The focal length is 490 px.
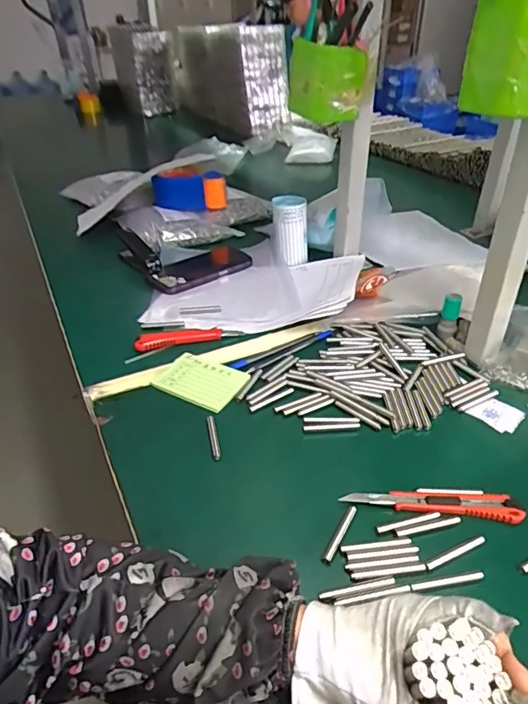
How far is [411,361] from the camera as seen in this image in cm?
60.5

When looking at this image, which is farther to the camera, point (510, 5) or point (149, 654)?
point (510, 5)

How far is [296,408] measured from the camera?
539 millimetres

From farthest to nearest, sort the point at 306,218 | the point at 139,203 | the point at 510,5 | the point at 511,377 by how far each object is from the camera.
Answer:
the point at 139,203 > the point at 306,218 > the point at 511,377 > the point at 510,5

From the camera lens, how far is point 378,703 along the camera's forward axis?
253mm

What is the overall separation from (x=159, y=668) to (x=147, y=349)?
41.3 cm

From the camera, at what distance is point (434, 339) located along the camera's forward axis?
633 mm

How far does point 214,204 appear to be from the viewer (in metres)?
1.01

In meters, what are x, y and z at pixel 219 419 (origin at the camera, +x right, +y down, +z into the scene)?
(-0.048, 0.074, 0.539)

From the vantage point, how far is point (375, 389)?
55.6cm

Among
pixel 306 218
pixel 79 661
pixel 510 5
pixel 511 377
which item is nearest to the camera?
pixel 79 661

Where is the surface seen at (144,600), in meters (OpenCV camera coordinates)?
(-0.072, 0.152, 0.297)

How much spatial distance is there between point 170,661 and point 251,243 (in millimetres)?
780

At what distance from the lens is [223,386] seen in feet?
1.88

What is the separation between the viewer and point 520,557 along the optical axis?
1.242ft

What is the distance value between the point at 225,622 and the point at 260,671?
33 mm

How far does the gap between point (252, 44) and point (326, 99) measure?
131.9 cm

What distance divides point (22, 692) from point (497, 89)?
0.53 metres

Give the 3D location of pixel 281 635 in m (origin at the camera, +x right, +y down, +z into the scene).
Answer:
(0.010, 0.170, 0.288)

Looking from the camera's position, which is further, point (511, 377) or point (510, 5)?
point (511, 377)

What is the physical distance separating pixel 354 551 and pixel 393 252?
2.137 feet

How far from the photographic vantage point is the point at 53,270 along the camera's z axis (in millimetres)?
1031

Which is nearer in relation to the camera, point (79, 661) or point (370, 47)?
point (79, 661)
